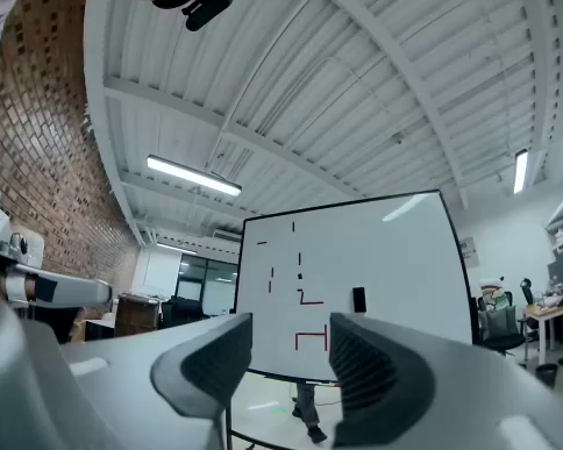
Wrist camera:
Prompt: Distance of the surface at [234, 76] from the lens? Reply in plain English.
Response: Approximately 1.33 m.

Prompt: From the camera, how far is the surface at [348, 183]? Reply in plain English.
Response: The depth is 2.68 m.

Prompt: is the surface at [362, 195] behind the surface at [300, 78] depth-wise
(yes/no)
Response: Yes.

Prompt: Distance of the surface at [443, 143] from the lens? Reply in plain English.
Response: 1.53 m from the camera.

